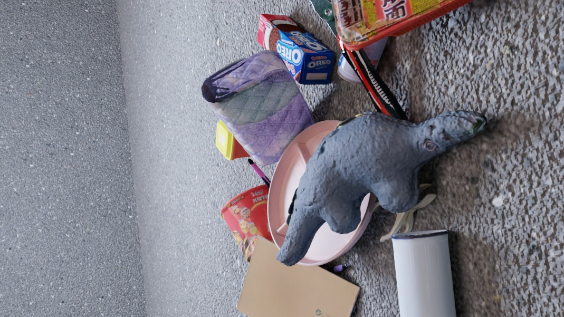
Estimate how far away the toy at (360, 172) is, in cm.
61.8
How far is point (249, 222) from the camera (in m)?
0.860
